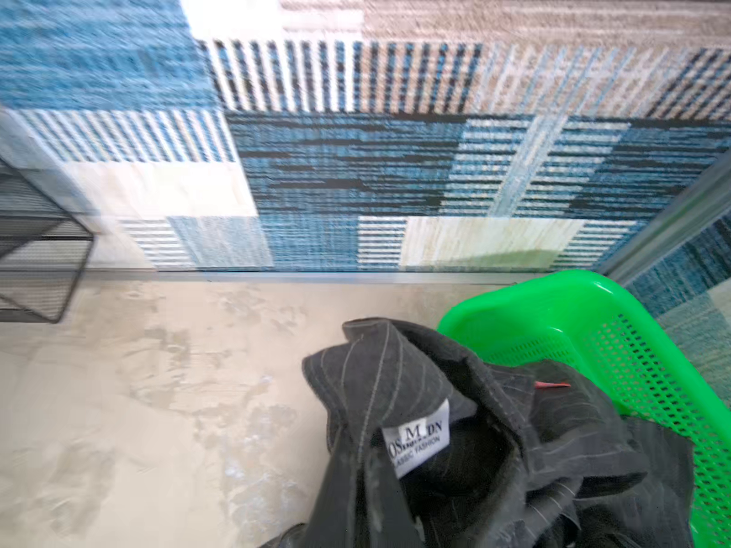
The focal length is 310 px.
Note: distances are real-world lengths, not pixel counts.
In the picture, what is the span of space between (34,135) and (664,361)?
28.95 inches

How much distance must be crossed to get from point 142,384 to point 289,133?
36.3 centimetres

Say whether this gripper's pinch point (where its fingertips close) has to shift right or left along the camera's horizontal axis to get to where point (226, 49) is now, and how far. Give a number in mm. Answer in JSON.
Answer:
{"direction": "left", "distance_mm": 117}

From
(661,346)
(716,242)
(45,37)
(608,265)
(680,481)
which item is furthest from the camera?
(608,265)

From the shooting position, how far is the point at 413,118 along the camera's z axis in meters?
0.317

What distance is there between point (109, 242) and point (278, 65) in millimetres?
384

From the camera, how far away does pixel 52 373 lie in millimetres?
410

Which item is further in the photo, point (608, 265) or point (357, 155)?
point (608, 265)

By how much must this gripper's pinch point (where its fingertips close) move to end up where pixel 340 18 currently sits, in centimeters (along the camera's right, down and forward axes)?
(-1.7, -24.1, 15.0)

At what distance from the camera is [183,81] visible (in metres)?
0.282

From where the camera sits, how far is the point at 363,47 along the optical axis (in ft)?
0.860

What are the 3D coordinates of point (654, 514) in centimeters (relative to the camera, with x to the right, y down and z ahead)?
(22.4, 17.4, 24.5)

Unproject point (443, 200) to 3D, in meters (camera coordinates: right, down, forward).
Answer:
(0.103, -0.092, 0.410)

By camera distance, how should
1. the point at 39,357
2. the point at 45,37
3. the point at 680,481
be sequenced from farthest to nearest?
the point at 39,357 > the point at 680,481 > the point at 45,37

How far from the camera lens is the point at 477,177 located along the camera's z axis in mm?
381

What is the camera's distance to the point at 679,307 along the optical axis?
43.4 cm

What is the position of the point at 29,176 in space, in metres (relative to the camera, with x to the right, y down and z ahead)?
(-0.409, -0.111, 0.363)

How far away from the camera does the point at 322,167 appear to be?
36.5 centimetres

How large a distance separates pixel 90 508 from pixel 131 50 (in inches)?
17.66

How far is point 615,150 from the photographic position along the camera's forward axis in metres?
0.352

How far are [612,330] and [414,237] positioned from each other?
11.01 inches

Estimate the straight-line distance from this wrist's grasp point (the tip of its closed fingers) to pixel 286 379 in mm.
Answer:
351

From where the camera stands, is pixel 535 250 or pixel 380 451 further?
pixel 535 250

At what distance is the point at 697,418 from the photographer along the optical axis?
13.43 inches

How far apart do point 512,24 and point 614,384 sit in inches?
16.37

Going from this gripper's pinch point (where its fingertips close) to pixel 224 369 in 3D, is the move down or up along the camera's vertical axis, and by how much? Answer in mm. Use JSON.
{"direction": "down", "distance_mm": 73}

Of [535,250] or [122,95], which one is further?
[535,250]
